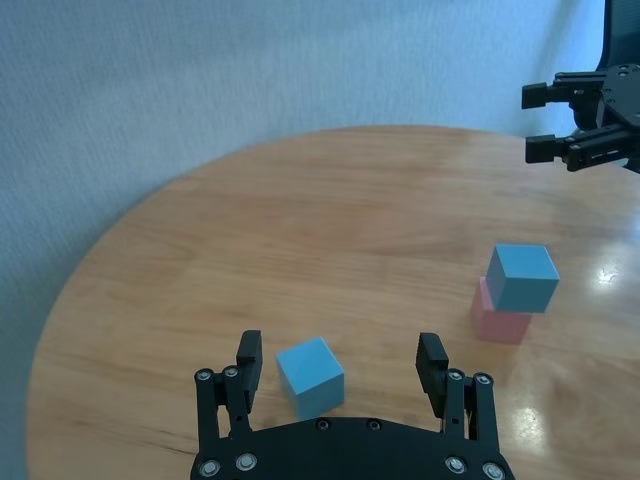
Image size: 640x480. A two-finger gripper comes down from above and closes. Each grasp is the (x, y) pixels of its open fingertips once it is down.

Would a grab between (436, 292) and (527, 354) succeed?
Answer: No

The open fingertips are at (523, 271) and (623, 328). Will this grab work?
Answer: No

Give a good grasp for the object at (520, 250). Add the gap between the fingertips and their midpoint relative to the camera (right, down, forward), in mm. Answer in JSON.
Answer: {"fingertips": [[468, 292], [558, 301]], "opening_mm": 55, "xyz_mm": [128, 34, 253]}

